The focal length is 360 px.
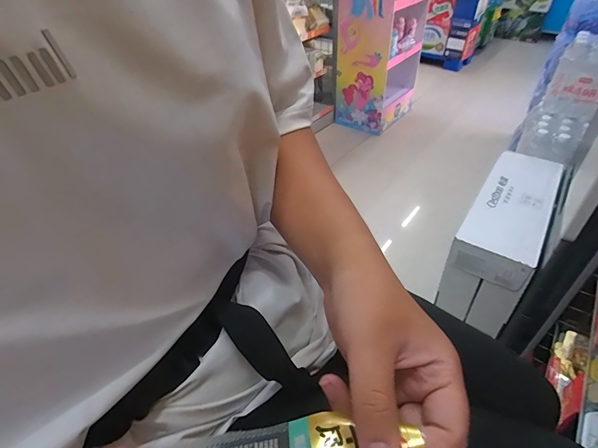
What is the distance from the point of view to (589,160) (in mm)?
1019

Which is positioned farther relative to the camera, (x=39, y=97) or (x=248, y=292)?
(x=248, y=292)

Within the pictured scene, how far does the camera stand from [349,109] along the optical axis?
6.700ft

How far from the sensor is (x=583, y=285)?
67.1cm

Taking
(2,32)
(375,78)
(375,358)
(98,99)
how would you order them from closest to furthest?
(2,32) → (98,99) → (375,358) → (375,78)

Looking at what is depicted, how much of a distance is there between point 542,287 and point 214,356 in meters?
0.769

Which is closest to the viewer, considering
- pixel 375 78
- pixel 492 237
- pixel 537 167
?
pixel 492 237

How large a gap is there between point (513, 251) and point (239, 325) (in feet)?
2.466

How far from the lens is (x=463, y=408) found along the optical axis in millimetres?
186

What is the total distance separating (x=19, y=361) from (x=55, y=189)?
83 mm

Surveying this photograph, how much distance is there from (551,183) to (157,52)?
1118mm

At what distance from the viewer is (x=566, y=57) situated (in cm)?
112.2

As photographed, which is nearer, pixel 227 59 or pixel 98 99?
pixel 98 99

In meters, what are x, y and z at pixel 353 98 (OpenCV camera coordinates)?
(0.317, -0.715, 2.013)

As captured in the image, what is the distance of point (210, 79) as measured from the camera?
19.9 centimetres

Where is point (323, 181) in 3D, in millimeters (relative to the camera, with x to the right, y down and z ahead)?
(22, -37, 305)

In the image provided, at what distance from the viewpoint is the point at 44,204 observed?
0.542 ft

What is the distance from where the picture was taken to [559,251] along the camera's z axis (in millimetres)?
693

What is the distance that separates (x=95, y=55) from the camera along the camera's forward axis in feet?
0.518

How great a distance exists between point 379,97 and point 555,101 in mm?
903

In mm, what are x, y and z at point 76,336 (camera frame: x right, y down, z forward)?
(-117, 60, 195)

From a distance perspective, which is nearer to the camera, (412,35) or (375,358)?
(375,358)

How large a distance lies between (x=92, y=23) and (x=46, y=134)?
50mm
